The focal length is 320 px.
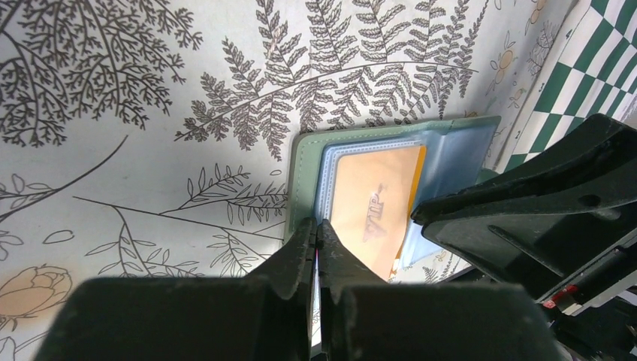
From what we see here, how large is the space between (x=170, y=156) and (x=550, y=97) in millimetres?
286

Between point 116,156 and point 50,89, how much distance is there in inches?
0.86

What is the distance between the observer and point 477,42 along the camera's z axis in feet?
0.552

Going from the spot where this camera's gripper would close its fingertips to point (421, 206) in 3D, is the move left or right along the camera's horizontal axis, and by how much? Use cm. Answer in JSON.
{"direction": "right", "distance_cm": 6.1}

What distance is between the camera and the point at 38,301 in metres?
0.097

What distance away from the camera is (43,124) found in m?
0.079

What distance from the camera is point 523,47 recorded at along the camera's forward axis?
0.653 feet

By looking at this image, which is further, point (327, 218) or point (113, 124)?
point (327, 218)

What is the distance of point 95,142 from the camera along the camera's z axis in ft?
0.285

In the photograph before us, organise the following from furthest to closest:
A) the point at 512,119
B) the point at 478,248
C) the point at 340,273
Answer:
the point at 512,119 > the point at 478,248 > the point at 340,273

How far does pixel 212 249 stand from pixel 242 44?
0.077 m

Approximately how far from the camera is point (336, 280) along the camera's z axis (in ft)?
0.254

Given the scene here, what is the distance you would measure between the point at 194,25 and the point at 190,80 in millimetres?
15

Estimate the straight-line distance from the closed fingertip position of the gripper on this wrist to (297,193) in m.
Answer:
0.020

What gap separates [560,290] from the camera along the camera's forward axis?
17.4 centimetres

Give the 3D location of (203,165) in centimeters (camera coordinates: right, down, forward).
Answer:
(-3.9, -0.6, 10.9)

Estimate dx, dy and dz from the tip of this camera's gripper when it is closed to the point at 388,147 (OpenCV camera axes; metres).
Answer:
(0.035, -0.036, 0.005)

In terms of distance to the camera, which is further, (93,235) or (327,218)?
(327,218)

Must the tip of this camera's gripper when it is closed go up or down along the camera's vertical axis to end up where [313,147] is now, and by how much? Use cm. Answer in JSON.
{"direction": "up", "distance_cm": 3.3}

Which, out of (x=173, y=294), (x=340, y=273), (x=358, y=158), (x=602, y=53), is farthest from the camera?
(x=602, y=53)

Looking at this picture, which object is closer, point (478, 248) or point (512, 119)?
point (478, 248)

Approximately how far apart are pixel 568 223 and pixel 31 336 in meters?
0.233

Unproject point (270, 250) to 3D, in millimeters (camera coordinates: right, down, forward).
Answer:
(-23, 31, 148)

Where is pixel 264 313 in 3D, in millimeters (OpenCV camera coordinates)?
(-6, 14, 35)

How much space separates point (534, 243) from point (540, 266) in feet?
0.058

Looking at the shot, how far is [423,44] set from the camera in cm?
14.5

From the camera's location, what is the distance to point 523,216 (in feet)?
0.540
